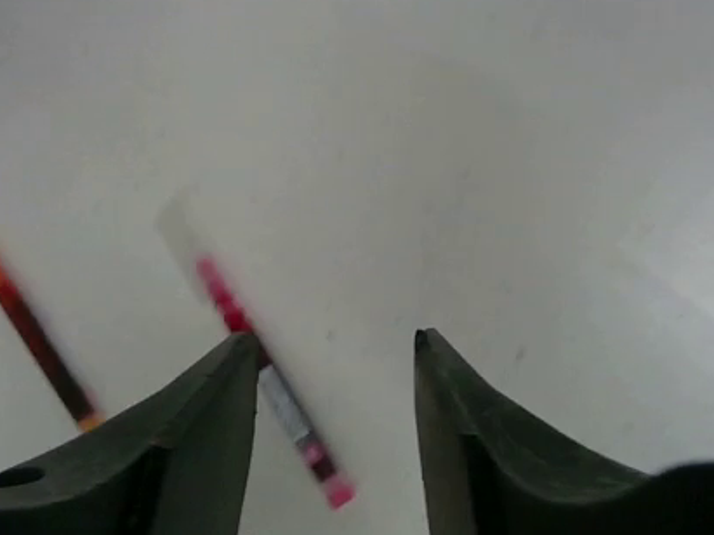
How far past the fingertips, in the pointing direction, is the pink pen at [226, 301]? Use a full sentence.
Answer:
Counting only the direction the gripper points, the pink pen at [226, 301] is ahead of the jaw tips by 3.2 inches.
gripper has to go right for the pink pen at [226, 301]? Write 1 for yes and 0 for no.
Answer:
0
